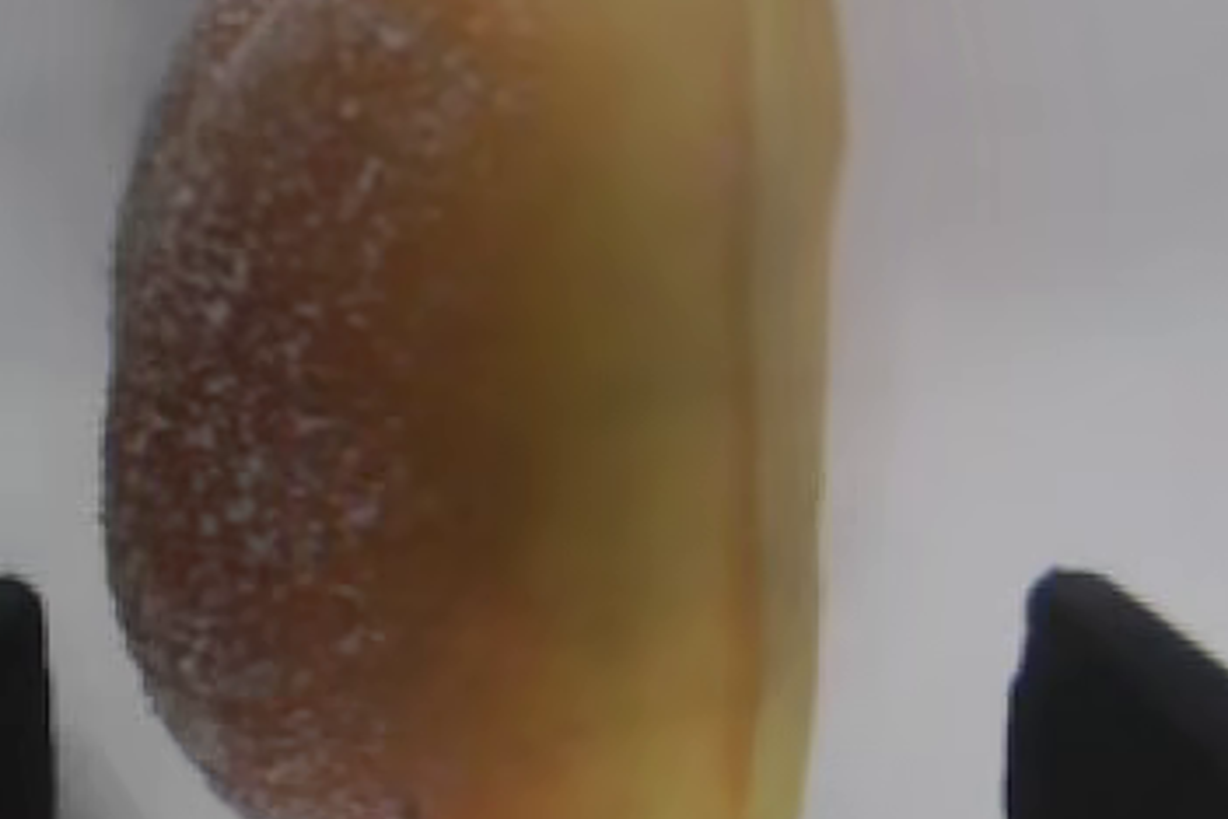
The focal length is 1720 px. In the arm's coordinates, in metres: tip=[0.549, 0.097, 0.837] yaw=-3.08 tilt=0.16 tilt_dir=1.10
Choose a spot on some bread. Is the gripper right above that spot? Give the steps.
Bread: pixel (481, 323)
Spot straight below the gripper: (541, 609)
Offset right in the picture ≈ -0.005 m
Offset up in the picture ≈ 0.022 m
Picture right, in the arm's axes = (cos(yaw), sin(yaw)) = (cos(-3.08), sin(-3.08)) = (-0.998, -0.062)
Picture up, in the arm's axes = (-sin(yaw), cos(yaw)) = (0.062, -0.998)
Move = offset right × picture right + offset up × picture up = -0.005 × (-0.998, -0.062) + 0.022 × (0.062, -0.998) = (0.006, -0.022) m
New position = tip + move = (0.549, 0.097) + (0.006, -0.022) = (0.555, 0.075) m
Length of the move = √(0.006² + (-0.022)²) = 0.023 m
Lined up (within 0.02 m)? 0.023 ≥ 0.02, so no
